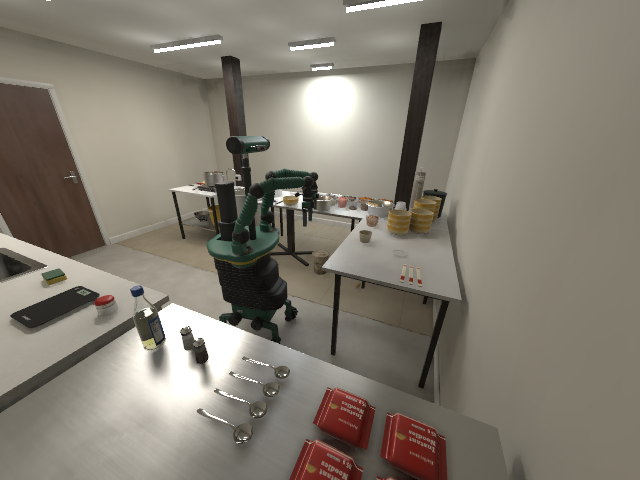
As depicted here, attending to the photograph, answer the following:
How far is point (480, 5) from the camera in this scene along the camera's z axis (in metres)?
1.793

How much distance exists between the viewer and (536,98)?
2.986ft

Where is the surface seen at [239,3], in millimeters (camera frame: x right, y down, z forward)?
(-624, -1832, 1851)

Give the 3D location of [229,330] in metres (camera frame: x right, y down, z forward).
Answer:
(-0.342, 0.342, 0.902)

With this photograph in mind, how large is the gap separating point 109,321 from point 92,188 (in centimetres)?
347.2

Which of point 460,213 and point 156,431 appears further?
point 460,213

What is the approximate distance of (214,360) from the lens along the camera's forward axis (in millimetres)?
782

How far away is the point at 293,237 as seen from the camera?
3313mm

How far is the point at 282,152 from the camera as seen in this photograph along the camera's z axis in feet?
14.604

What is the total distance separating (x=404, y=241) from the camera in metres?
1.958

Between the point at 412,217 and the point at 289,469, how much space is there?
6.260 ft

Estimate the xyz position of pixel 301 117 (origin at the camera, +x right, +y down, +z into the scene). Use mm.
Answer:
(-316, -2090, 4076)

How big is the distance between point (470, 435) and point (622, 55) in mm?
928

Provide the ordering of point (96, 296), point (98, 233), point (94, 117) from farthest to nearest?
point (98, 233)
point (94, 117)
point (96, 296)

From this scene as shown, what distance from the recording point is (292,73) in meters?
3.875

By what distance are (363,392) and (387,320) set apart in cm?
166.3

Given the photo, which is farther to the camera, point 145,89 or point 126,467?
point 145,89

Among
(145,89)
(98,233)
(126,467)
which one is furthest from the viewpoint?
(145,89)

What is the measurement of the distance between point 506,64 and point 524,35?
0.873 ft

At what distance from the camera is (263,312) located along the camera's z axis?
1.852 m

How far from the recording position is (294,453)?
0.559 meters

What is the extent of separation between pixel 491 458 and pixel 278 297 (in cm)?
144.1
